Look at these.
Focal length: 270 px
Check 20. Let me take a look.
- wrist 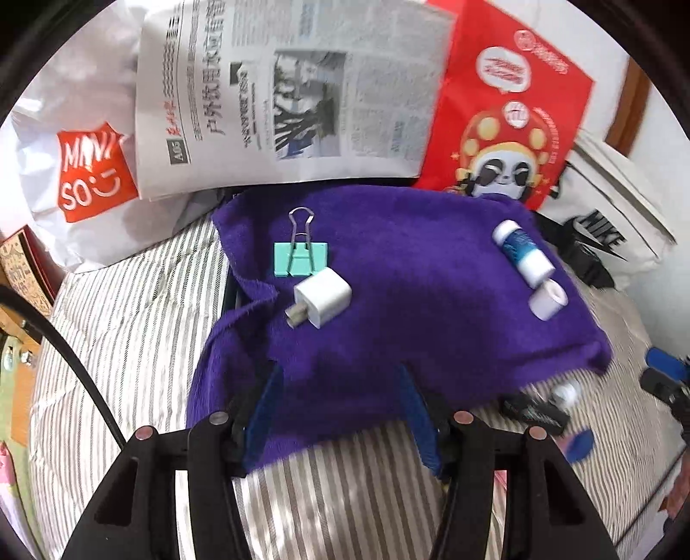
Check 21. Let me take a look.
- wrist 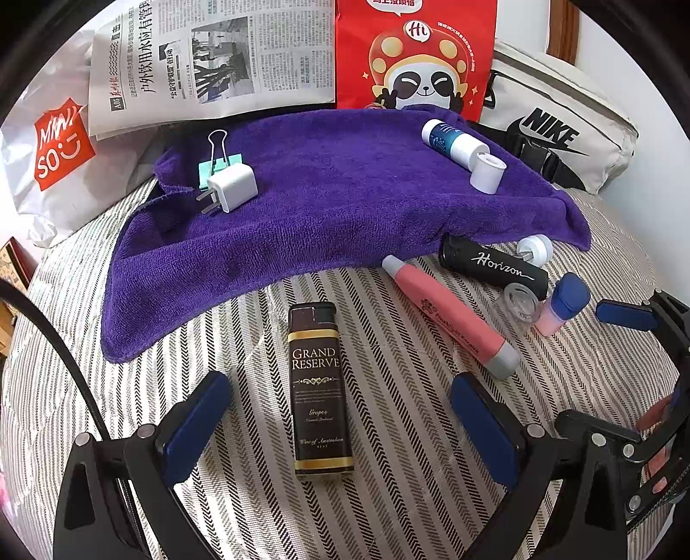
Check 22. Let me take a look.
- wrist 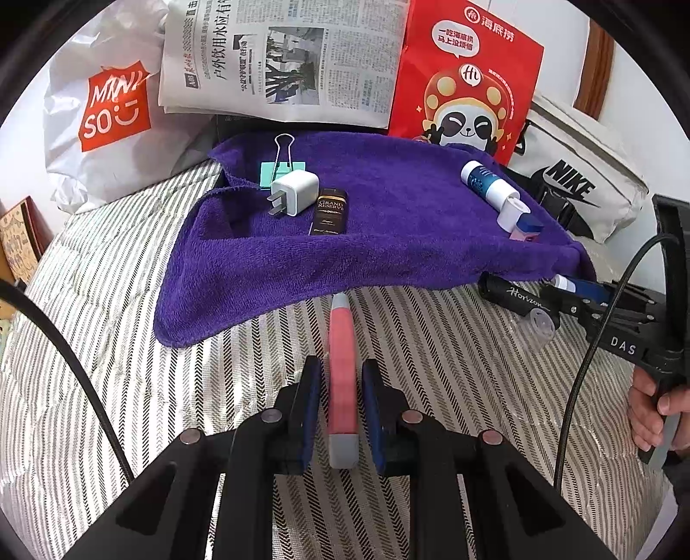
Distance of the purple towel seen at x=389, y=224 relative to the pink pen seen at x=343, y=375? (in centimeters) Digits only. 13.5
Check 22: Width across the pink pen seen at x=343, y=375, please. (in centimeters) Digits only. 1.2
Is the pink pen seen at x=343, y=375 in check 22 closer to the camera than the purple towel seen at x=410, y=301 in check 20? yes
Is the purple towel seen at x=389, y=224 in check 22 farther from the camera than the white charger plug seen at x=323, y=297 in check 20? yes
